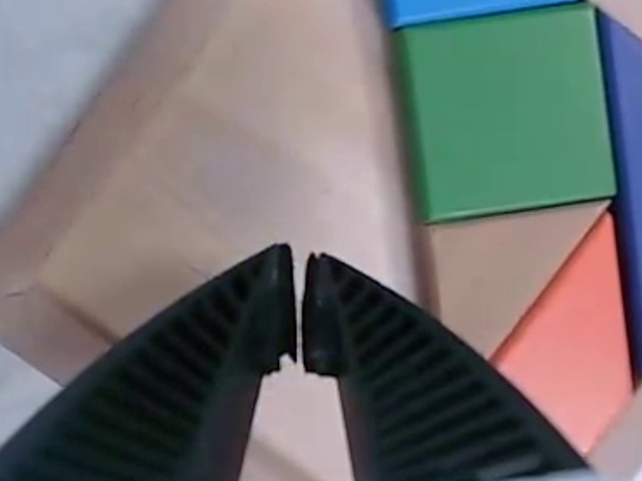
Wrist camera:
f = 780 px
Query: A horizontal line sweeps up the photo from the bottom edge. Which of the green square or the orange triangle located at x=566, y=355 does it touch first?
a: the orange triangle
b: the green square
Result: a
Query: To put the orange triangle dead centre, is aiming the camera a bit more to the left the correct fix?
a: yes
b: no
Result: b
